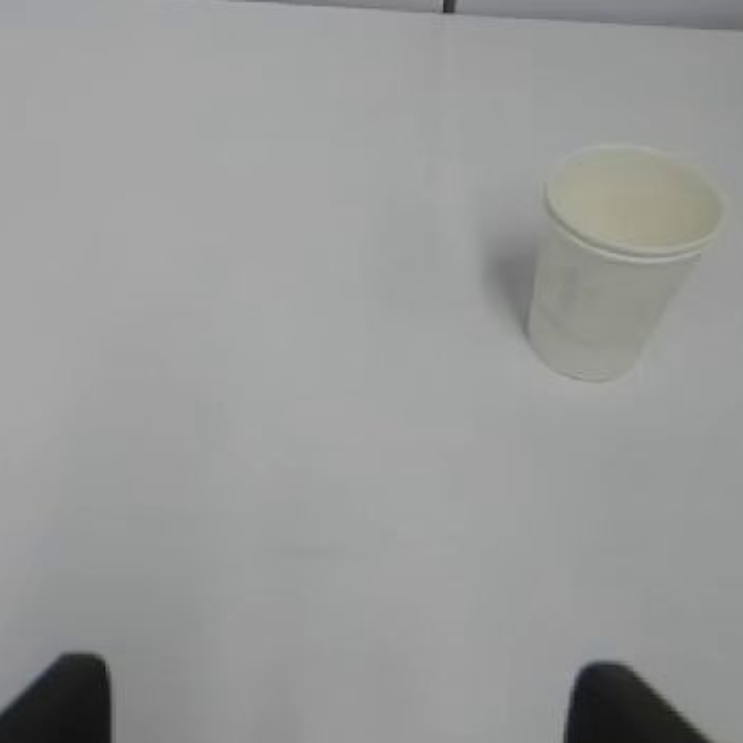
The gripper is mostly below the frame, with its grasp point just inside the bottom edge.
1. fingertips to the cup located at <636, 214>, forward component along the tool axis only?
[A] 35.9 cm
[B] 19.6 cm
[A] 35.9 cm
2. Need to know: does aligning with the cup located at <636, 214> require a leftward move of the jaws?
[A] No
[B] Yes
[A] No
